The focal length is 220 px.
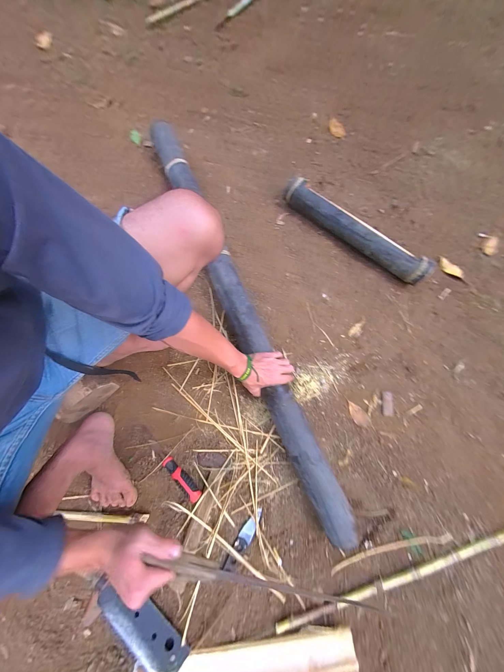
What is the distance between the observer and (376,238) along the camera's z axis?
63.9 centimetres

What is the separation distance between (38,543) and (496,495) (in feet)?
3.186

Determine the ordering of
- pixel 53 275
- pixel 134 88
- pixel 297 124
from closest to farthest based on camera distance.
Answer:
1. pixel 53 275
2. pixel 297 124
3. pixel 134 88

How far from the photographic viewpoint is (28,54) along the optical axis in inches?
37.65

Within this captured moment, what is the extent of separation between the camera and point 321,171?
0.780 meters

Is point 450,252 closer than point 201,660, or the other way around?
point 201,660

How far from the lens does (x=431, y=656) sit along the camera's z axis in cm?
47.8

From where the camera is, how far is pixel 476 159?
0.767 meters

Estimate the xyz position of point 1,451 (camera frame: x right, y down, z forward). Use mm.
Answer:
(-400, 184, 346)

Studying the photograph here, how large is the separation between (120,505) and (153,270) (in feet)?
1.926

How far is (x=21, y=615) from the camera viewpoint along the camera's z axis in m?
0.486

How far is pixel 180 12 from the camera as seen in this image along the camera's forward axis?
1027 millimetres

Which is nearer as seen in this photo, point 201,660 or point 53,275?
point 53,275

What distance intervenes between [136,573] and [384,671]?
23.97 inches

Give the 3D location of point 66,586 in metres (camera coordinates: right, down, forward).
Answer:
(-0.422, 0.568, 0.493)

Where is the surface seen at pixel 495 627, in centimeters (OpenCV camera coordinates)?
(57.1, 68.1, 50.7)

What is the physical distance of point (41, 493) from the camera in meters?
0.406

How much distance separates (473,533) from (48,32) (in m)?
2.307

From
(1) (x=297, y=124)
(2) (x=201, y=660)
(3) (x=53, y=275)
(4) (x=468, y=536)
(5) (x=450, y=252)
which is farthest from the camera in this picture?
(1) (x=297, y=124)

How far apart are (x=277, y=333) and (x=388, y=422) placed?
40.2cm

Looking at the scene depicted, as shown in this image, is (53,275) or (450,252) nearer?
(53,275)

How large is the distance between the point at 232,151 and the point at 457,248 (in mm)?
876

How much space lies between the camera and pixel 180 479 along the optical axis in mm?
527
